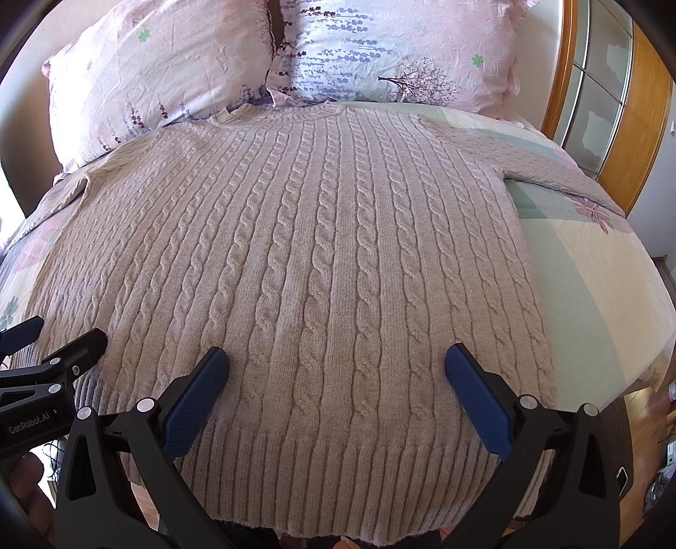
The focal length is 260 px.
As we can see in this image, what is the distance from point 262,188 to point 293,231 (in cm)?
5.8

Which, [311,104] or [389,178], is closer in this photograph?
[389,178]

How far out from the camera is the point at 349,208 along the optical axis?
0.178 m

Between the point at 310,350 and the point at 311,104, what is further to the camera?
the point at 311,104

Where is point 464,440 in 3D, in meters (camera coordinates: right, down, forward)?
(0.059, 0.074, 0.091)

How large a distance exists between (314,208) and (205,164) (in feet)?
0.470

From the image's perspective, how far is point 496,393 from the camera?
7.0 cm

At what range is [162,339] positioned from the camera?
11.7cm

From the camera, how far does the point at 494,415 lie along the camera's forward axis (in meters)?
0.065

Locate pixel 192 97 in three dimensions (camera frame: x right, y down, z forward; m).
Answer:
(-0.219, -0.277, 0.286)

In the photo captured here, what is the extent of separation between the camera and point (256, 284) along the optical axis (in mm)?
140

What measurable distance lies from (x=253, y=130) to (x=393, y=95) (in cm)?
22.5

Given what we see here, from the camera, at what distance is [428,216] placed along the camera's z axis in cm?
17.3

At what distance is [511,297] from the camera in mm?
132

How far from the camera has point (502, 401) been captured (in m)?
0.066

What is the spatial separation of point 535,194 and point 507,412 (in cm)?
27.2

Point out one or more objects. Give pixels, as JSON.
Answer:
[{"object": "pillows", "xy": [380, 46]}]

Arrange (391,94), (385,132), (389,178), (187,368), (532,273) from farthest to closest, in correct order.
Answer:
(391,94)
(385,132)
(389,178)
(532,273)
(187,368)
